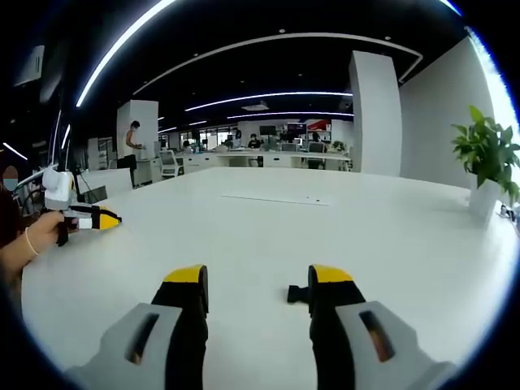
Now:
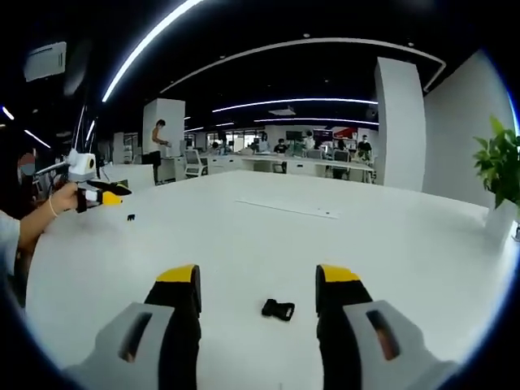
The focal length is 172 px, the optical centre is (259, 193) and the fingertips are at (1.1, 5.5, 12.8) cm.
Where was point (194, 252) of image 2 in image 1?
[189, 250]
